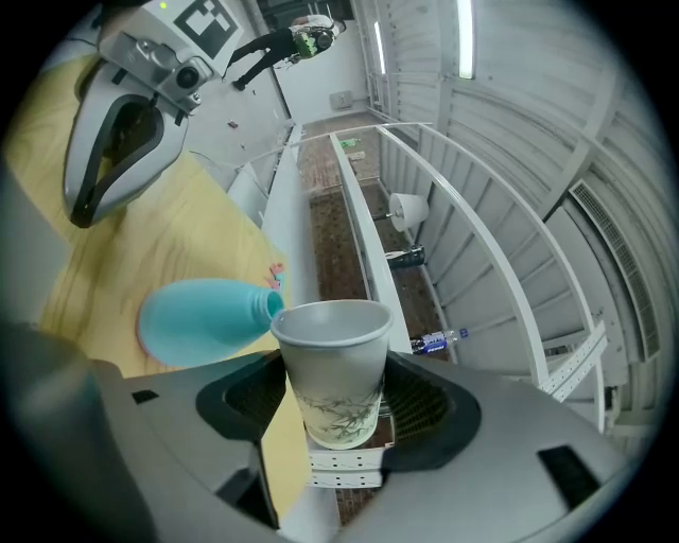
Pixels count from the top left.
- How far back from the lens is the container seen at (207, 318) (centimeters)?
- Approximately 8cm
- I want to know how far the spot at (189, 308) is from the camera. Report lengths in centimeters.
- Approximately 8cm
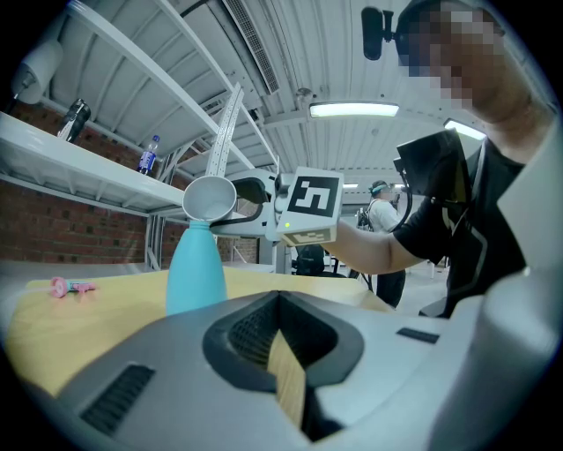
- How far back from the lens is the spot at (315, 149) (centimeters)?
- Approximately 264cm
- I want to know how far the container seen at (194, 270) is from the camera. Report lengths in centimeters.
- Approximately 13cm
